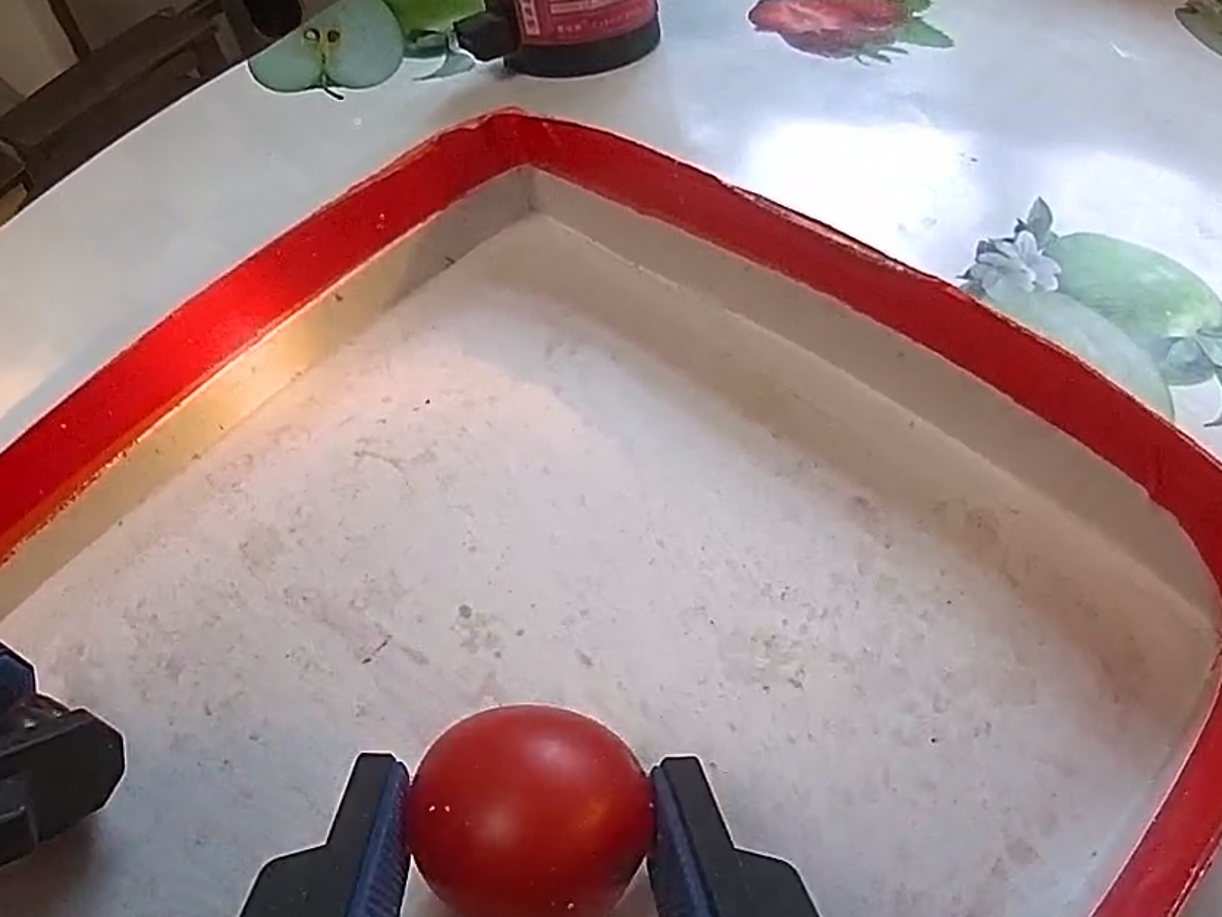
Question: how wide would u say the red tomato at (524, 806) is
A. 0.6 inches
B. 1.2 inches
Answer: B

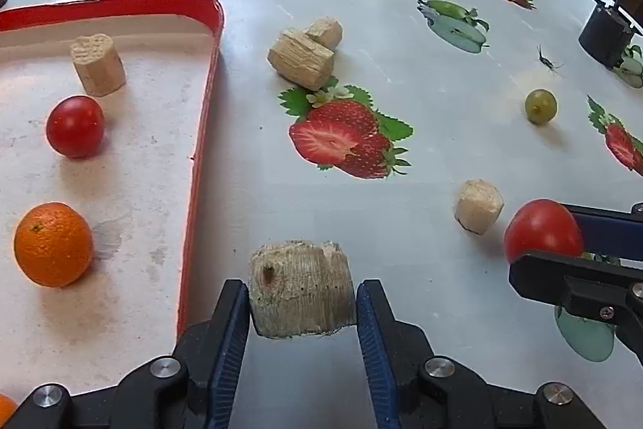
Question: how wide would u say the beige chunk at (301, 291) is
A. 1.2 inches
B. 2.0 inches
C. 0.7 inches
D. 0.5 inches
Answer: A

